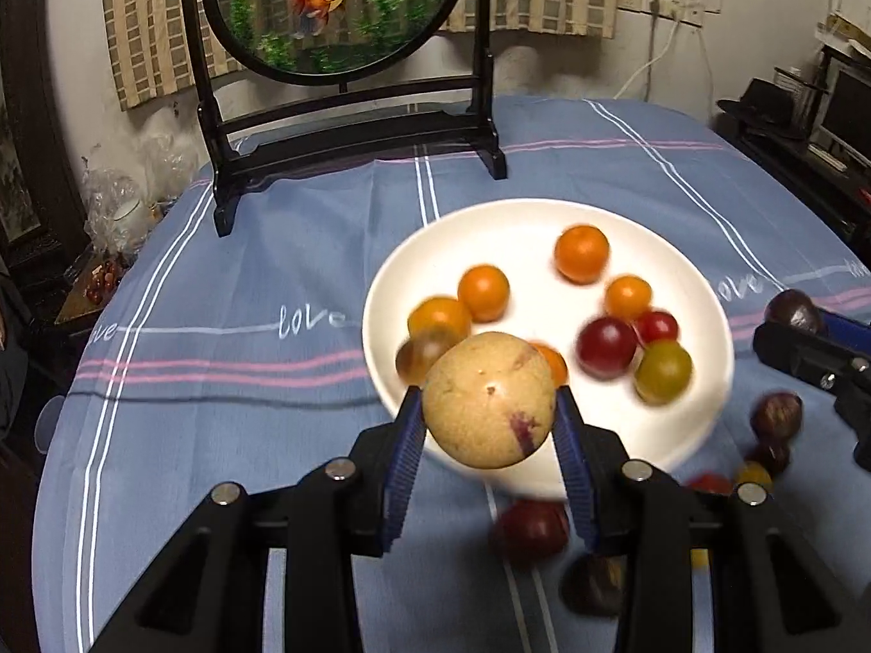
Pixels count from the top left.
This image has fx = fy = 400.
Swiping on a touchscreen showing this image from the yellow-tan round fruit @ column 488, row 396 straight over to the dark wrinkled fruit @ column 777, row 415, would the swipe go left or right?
right

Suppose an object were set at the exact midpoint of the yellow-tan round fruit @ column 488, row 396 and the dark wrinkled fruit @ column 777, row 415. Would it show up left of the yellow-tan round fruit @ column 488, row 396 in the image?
no

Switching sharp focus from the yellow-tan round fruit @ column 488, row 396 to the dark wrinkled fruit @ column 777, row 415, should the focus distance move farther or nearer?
farther

